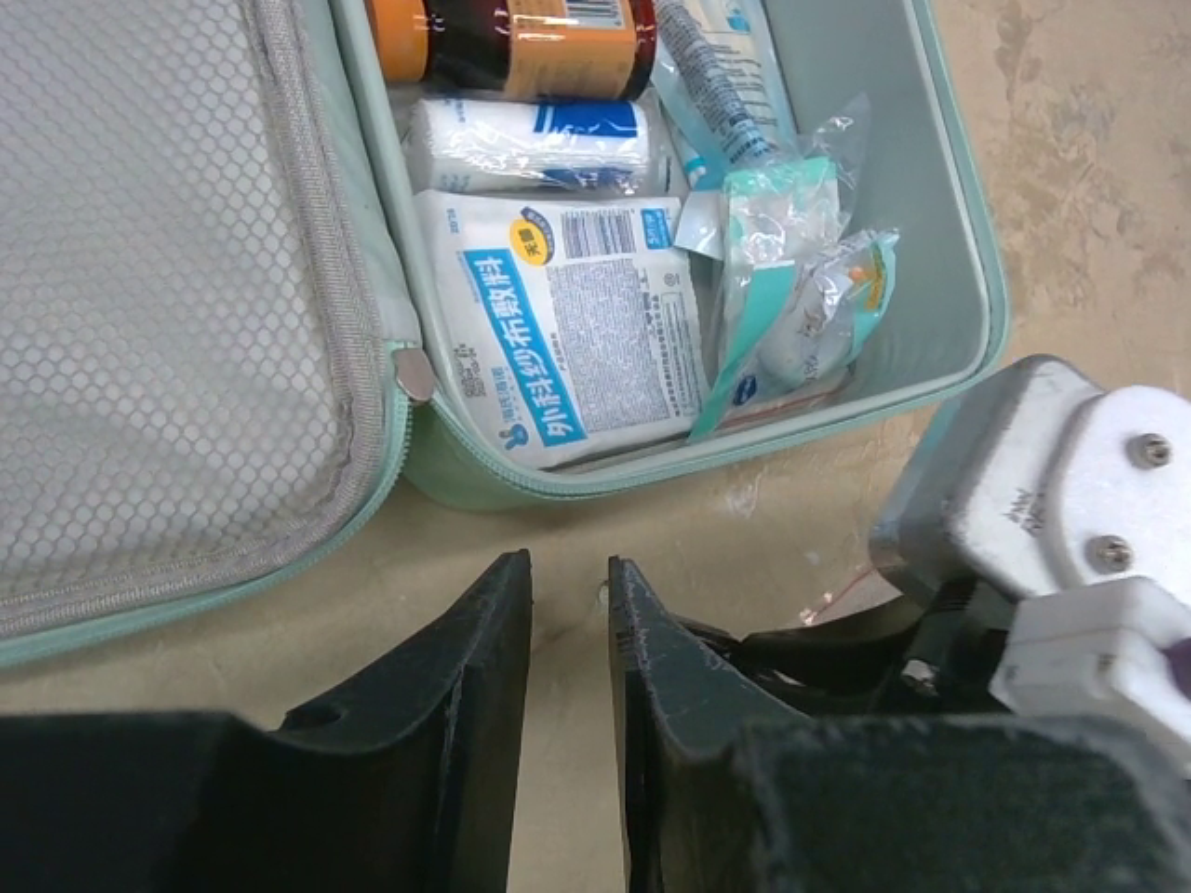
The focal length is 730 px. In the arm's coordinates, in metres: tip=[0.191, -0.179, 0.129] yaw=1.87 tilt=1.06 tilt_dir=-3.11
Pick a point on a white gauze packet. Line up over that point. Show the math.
White gauze packet: pixel (561, 326)
Going straight down, the gripper lands at: (435, 570)
Gap right in the image ≈ 0.034 m
Gap up in the image ≈ 0.085 m
Image right, in the arm's axes = (cos(yaw), sin(yaw)) = (cos(1.87), sin(1.87)) = (-0.295, 0.956)
Image up, in the arm's axes = (-sin(yaw), cos(yaw)) = (-0.956, -0.295)
Move = gap right × image right + gap up × image up = 0.034 × (-0.295, 0.956) + 0.085 × (-0.956, -0.295) = (-0.091, 0.007) m
Goal = tip + move = (0.191, -0.179) + (-0.091, 0.007) = (0.100, -0.172) m
Distance to move = √((-0.091)² + 0.007²) = 0.091 m
Lined up to begin with (within 0.02 m)? 0.091 ≥ 0.02, so no
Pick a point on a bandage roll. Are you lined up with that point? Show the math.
Bandage roll: pixel (531, 147)
Going straight down, the gripper lands at: (435, 570)
Gap right in the image ≈ 0.018 m
Gap up in the image ≈ 0.143 m
Image right, in the arm's axes = (cos(yaw), sin(yaw)) = (cos(1.87), sin(1.87)) = (-0.295, 0.956)
Image up, in the arm's axes = (-sin(yaw), cos(yaw)) = (-0.956, -0.295)
Move = gap right × image right + gap up × image up = 0.018 × (-0.295, 0.956) + 0.143 × (-0.956, -0.295) = (-0.142, -0.025) m
Goal = tip + move = (0.191, -0.179) + (-0.142, -0.025) = (0.049, -0.204) m
Distance to move = √((-0.142)² + (-0.025)²) = 0.144 m
Lined up (within 0.02 m)? 0.144 ≥ 0.02, so no
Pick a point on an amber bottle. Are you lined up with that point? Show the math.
Amber bottle: pixel (505, 34)
Going straight down, the gripper lands at: (435, 570)
Gap right in the image ≈ 0.004 m
Gap up in the image ≈ 0.172 m
Image right, in the arm's axes = (cos(yaw), sin(yaw)) = (cos(1.87), sin(1.87)) = (-0.295, 0.956)
Image up, in the arm's axes = (-sin(yaw), cos(yaw)) = (-0.956, -0.295)
Move = gap right × image right + gap up × image up = 0.004 × (-0.295, 0.956) + 0.172 × (-0.956, -0.295) = (-0.166, -0.047) m
Goal = tip + move = (0.191, -0.179) + (-0.166, -0.047) = (0.025, -0.226) m
Distance to move = √((-0.166)² + (-0.047)²) = 0.173 m
Lined up (within 0.02 m)? 0.173 ≥ 0.02, so no
